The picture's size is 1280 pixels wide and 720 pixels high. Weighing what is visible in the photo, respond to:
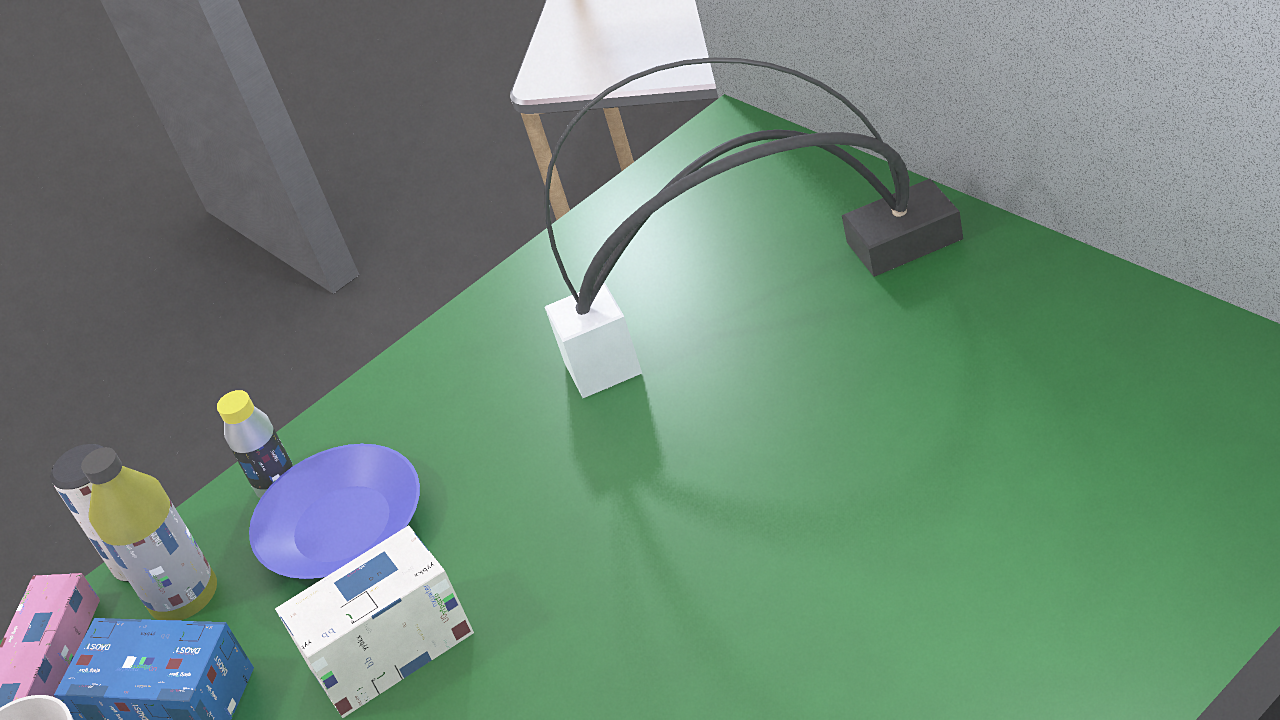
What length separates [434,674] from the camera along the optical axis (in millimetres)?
1442

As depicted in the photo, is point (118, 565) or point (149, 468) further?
point (149, 468)

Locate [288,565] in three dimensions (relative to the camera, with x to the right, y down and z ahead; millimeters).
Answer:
(-309, 181, 1549)

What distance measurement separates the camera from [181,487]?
3099mm

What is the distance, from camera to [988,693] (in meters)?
1.31

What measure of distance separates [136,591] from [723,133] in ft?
2.56

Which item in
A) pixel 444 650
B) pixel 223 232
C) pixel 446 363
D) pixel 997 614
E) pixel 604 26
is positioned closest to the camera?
pixel 997 614

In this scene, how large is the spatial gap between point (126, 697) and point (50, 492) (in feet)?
6.14

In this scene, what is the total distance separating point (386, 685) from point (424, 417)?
316 mm

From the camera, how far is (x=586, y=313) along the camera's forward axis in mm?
1610

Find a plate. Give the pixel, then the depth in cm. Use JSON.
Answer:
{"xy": [333, 509], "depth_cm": 160.5}

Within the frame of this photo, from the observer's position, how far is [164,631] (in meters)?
1.46

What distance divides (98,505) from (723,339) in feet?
1.90

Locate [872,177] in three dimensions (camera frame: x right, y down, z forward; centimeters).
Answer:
(21.7, -17.0, 164.4)

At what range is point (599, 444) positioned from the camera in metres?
1.59

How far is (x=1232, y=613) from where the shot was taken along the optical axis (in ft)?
4.29

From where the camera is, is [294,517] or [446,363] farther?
[446,363]

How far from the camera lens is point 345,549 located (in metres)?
1.56
